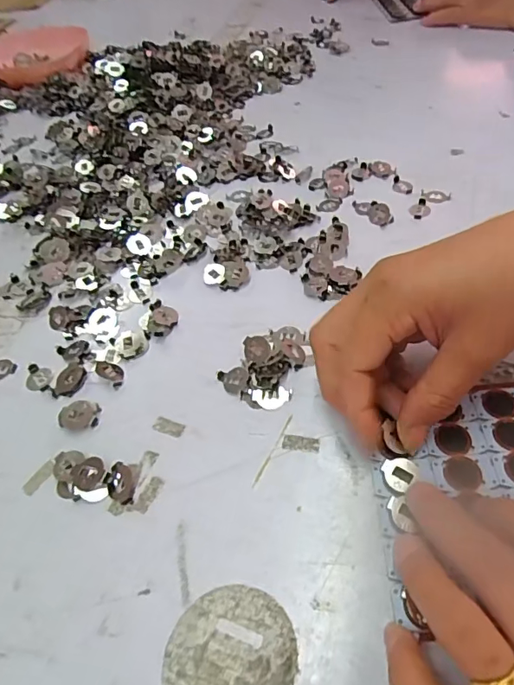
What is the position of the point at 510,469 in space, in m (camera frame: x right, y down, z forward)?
(0.126, 0.062, 0.234)

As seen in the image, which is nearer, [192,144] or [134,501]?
[134,501]

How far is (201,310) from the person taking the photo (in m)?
0.335

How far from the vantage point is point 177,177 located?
431 mm

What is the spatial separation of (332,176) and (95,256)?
0.204 meters

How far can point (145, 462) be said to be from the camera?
0.896 ft

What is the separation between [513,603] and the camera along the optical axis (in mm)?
173

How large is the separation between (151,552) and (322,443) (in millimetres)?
98

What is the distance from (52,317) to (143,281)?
65mm

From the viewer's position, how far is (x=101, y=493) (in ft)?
0.867

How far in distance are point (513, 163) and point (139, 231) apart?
0.323m

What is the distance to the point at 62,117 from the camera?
1.801 ft

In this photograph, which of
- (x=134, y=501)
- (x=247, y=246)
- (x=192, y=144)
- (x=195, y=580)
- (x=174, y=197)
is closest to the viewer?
(x=195, y=580)

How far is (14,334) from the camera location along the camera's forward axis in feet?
1.146

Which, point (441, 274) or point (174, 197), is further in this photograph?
point (174, 197)

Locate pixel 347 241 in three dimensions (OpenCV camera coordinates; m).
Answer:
(0.068, -0.076, 0.352)

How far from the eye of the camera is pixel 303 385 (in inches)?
11.14

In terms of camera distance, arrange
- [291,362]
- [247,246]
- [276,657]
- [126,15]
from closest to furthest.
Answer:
[276,657] < [291,362] < [247,246] < [126,15]

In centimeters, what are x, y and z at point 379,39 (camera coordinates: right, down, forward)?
(16.0, -39.5, 59.1)

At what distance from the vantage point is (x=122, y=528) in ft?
0.828

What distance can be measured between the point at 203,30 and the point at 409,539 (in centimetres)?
75.4

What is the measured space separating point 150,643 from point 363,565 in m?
0.097

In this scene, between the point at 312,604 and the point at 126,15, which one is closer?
the point at 312,604
